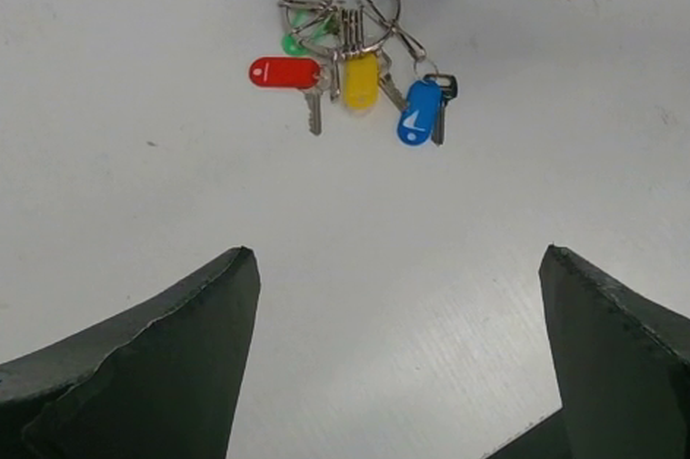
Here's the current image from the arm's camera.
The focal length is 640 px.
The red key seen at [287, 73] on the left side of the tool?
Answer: Yes.
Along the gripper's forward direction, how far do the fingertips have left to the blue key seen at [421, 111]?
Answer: 225 millimetres.
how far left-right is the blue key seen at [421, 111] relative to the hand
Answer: Right: 8 millimetres.
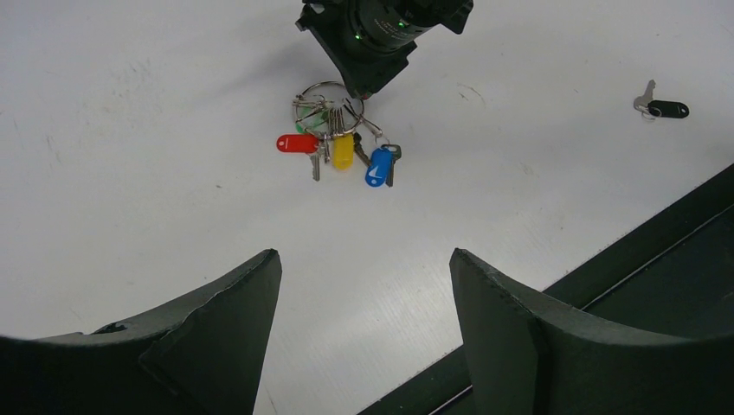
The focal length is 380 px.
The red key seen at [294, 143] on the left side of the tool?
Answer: Yes.
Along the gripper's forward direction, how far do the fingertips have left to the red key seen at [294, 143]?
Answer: 253 millimetres.
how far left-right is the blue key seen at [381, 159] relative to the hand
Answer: Right: 11 millimetres.
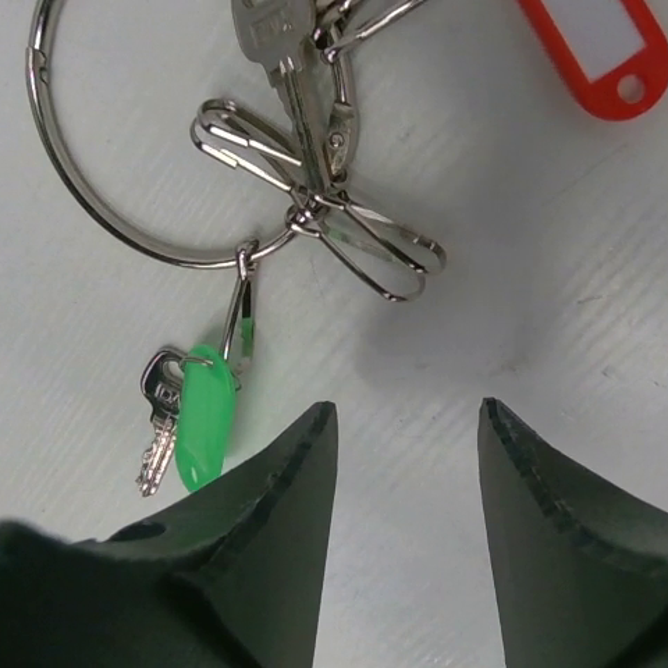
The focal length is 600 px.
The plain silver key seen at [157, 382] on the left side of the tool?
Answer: Yes.
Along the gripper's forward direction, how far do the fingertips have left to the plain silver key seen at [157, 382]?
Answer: 22 millimetres.
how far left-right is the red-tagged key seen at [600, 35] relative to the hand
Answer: Right: 44 millimetres.
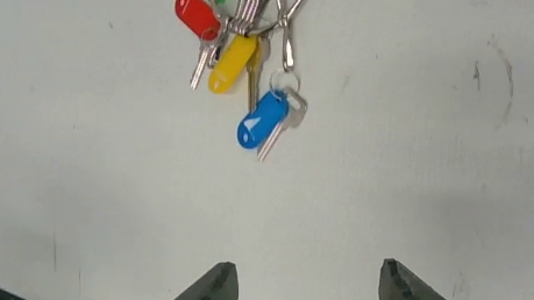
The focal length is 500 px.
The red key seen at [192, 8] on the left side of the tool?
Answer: Yes.
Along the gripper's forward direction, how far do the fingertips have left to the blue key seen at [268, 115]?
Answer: 178 millimetres.
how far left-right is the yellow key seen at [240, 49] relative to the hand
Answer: Left: 47 millimetres.
